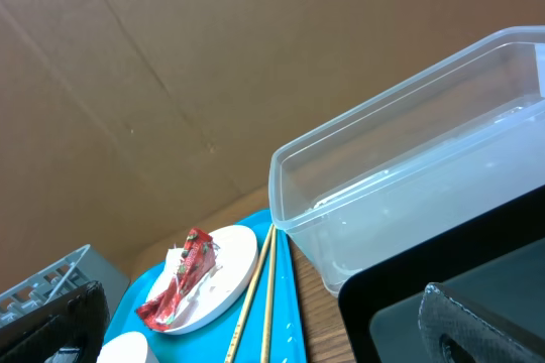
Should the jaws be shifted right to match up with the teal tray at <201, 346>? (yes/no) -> No.
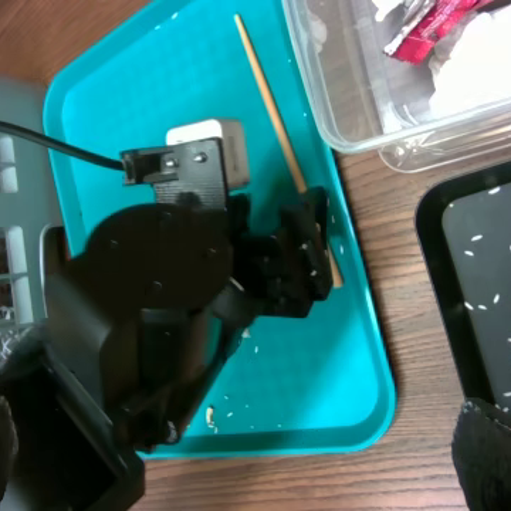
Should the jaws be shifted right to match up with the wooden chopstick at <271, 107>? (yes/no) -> Yes.
